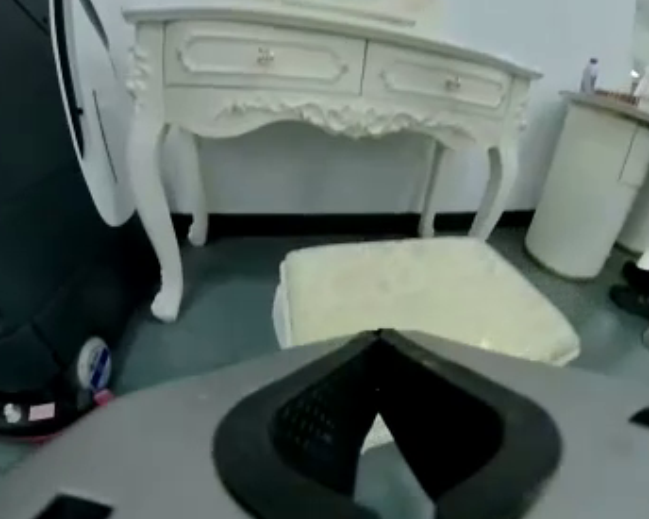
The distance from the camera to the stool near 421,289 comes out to 14.0 inches.
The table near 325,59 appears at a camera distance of 18.3 inches.
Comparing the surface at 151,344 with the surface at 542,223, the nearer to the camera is the surface at 151,344.
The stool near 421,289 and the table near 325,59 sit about 18.1 inches from each other.
